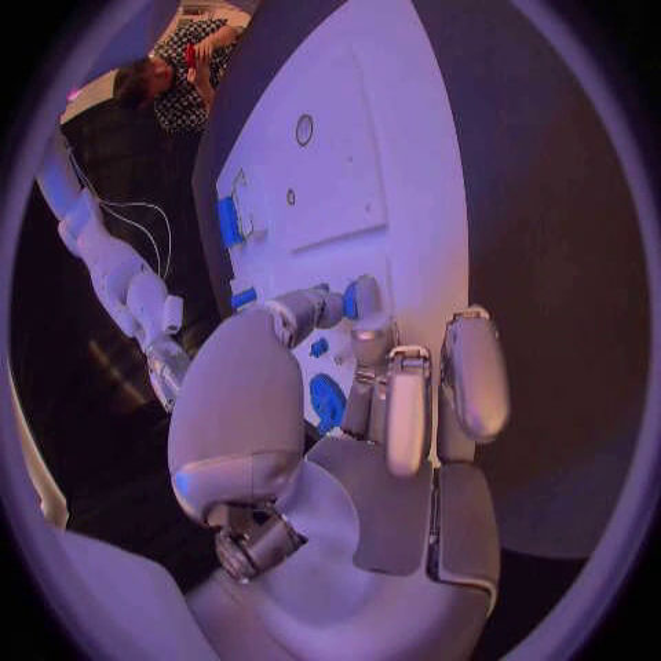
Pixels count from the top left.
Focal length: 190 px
Question: In this photo, does the small blue peg near <351, 300> lie less than 200mm from the point the shot was taken from?
Answer: Yes

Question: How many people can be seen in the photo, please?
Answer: One person

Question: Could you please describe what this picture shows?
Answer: A fisheye view from a robot's hand shows its grey fingers near a white table with several blue parts on it, with a white robot arm and a person in the background.

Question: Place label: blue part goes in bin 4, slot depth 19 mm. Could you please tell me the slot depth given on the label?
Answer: 19 mm

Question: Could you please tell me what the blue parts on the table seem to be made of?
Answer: They seem to be made of plastic.

